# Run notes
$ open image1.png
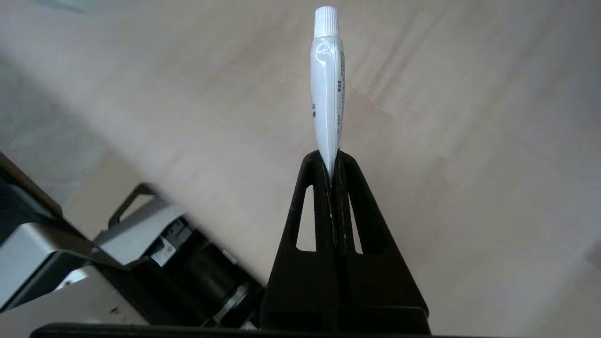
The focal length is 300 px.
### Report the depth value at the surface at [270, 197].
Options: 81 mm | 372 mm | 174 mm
174 mm

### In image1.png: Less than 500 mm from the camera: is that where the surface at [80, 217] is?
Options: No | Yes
No

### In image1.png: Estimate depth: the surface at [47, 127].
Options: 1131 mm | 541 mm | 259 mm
1131 mm

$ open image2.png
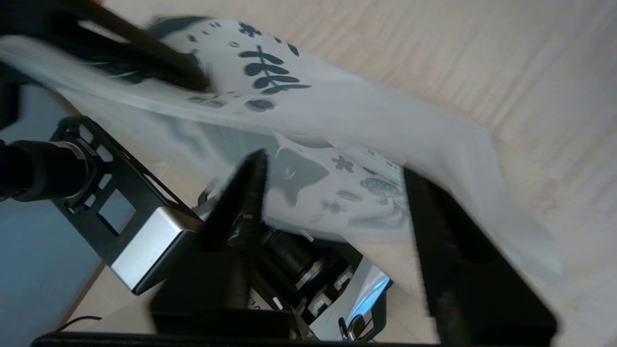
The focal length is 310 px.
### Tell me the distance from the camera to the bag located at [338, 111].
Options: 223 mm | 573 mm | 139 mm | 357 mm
223 mm

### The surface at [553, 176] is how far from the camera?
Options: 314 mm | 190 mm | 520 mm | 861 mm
190 mm

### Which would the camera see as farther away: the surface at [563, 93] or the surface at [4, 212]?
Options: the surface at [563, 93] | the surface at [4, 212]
the surface at [4, 212]

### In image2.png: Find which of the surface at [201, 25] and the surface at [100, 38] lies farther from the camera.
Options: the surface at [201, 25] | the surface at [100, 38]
the surface at [201, 25]

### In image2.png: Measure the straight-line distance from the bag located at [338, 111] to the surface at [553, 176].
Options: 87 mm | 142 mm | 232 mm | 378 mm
142 mm

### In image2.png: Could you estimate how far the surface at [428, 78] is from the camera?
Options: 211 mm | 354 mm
211 mm

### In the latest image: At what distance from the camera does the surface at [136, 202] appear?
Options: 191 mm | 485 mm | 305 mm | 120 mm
485 mm

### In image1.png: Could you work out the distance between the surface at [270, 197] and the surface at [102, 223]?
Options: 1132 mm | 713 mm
1132 mm

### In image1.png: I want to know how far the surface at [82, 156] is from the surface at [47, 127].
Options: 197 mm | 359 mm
197 mm

